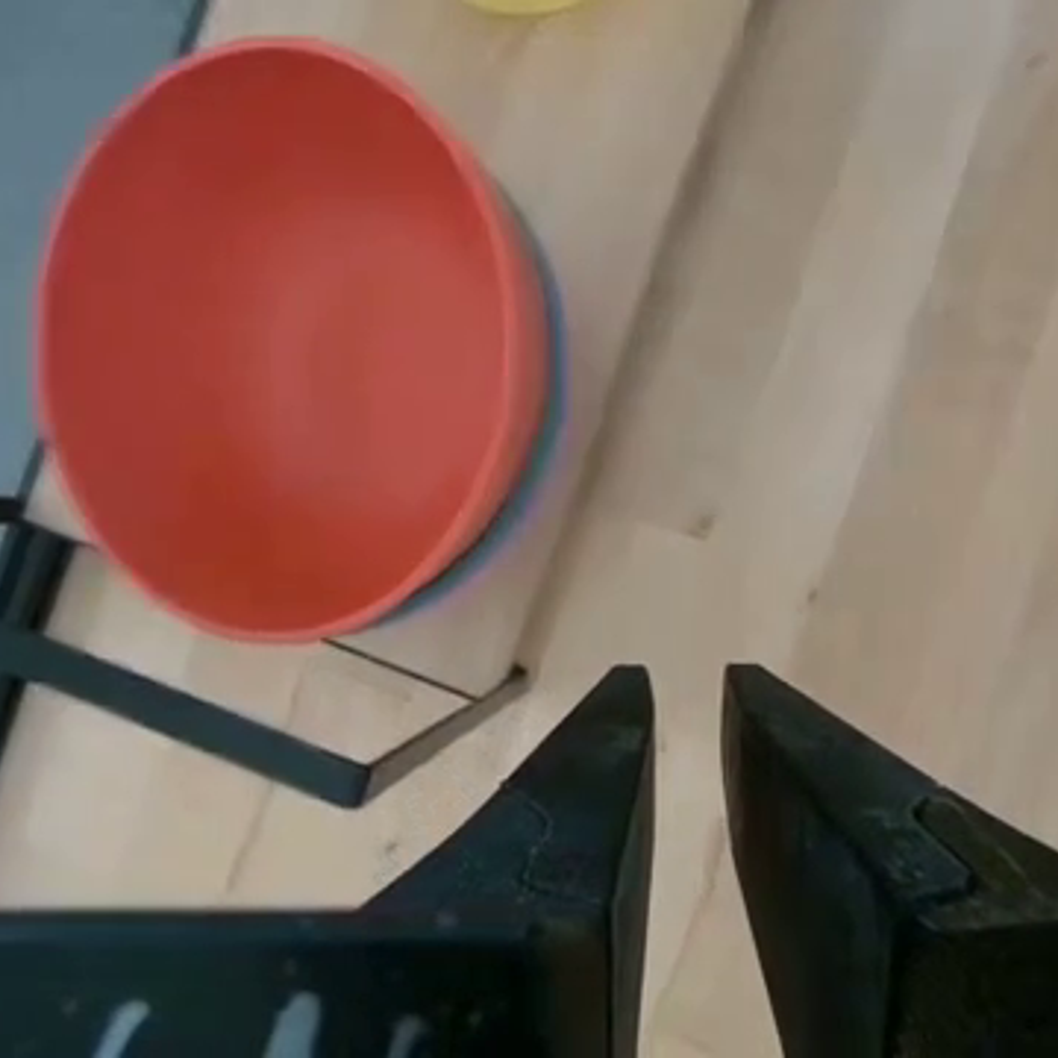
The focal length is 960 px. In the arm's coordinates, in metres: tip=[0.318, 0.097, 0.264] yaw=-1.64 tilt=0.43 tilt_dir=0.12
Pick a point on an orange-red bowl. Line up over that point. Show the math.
Orange-red bowl: at (292, 357)
Spot straight below the gripper: (699, 636)
Offset right in the image ≈ -0.132 m
Offset up in the image ≈ 0.094 m
Image right, in the arm's axes = (cos(yaw), sin(yaw)) = (cos(-1.64), sin(-1.64)) = (-0.069, -0.998)
Image up, in the arm's axes = (-sin(yaw), cos(yaw)) = (0.998, -0.069)
Move = offset right × image right + offset up × image up = -0.132 × (-0.069, -0.998) + 0.094 × (0.998, -0.069) = (0.103, 0.125) m
Goal = tip + move = (0.318, 0.097) + (0.103, 0.125) = (0.421, 0.222) m
Length of the move = √(0.103² + 0.125²) = 0.162 m
Lined up already (within 0.02 m)? 0.162 ≥ 0.02, so no
